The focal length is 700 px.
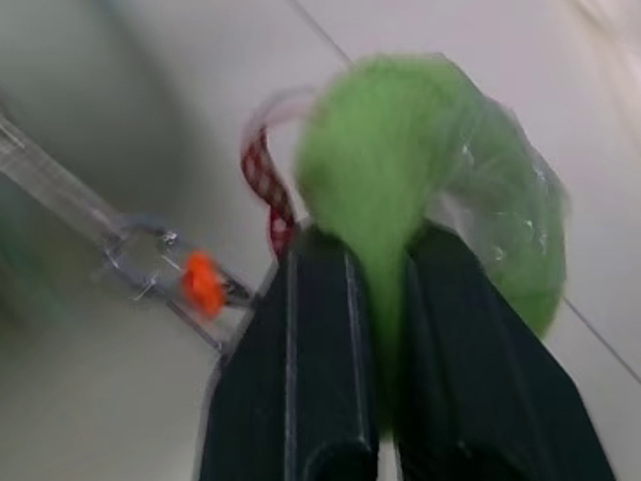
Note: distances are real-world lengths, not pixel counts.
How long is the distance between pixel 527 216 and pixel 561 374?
0.055m

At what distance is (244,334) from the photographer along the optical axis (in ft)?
0.230

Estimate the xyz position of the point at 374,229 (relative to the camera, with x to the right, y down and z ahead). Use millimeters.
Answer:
(6, -1, 82)

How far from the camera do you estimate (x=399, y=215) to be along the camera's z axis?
83 mm

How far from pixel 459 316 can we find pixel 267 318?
0.063 ft

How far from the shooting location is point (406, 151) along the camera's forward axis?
85mm

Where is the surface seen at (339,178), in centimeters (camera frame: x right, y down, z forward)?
(0.2, -0.8, 8.4)

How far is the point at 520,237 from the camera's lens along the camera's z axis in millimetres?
119

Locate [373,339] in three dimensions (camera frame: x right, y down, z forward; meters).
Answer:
(0.006, 0.011, 0.078)

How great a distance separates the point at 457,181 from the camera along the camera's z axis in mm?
106

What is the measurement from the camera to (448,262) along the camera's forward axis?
78 millimetres

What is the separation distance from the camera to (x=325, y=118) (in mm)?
90

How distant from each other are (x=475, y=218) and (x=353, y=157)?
0.036 metres

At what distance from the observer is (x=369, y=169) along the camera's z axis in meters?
0.084

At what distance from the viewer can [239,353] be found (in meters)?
0.068
